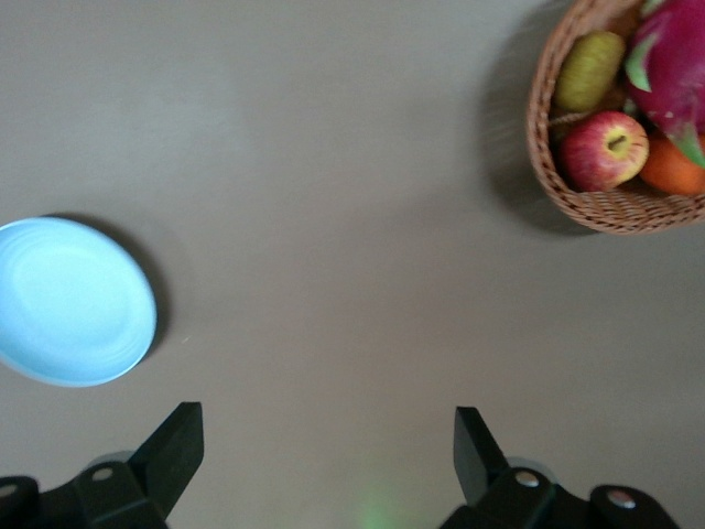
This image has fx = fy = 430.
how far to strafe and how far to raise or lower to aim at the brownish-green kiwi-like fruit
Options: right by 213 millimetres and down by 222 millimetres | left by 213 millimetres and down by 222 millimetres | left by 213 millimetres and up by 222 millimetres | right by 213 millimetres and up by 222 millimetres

right by 213 millimetres and up by 222 millimetres

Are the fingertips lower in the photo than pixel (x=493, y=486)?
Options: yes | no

no

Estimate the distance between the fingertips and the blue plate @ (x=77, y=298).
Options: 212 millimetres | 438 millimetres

438 millimetres

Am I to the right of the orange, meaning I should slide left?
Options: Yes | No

No

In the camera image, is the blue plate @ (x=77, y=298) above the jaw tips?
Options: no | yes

yes

